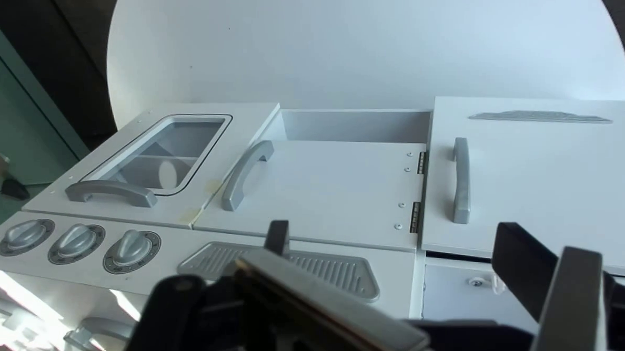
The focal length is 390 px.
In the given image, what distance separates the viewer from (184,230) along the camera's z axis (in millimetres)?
421

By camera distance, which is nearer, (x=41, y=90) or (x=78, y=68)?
(x=41, y=90)

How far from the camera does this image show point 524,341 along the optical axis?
0.079 meters

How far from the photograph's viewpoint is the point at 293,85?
684 millimetres

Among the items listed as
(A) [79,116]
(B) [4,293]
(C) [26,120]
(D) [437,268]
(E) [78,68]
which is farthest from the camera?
(A) [79,116]

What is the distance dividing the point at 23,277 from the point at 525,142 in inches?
22.37

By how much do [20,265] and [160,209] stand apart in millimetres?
149

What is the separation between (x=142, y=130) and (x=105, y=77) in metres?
1.389

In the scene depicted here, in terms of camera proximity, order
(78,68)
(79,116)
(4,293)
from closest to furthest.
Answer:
(4,293) → (78,68) → (79,116)

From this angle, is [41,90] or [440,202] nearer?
[440,202]

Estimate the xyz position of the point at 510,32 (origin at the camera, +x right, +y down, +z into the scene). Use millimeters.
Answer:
(276, -200, 535)

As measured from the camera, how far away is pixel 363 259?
0.352 m

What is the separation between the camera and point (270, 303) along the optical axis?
0.098 metres

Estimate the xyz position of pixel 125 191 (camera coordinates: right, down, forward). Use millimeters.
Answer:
(-219, 19, 459)

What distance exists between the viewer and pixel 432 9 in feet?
1.799

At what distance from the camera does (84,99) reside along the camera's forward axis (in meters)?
1.928

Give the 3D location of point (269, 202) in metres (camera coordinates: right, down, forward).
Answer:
(-0.049, 0.030, 0.440)

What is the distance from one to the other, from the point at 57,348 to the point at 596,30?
79.9 cm

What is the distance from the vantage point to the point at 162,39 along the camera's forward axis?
2.318ft

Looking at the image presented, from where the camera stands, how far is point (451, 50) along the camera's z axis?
57.2 cm

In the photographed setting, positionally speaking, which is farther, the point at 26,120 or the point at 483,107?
the point at 26,120

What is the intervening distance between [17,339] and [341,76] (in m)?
0.572

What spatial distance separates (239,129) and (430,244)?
35.3 centimetres
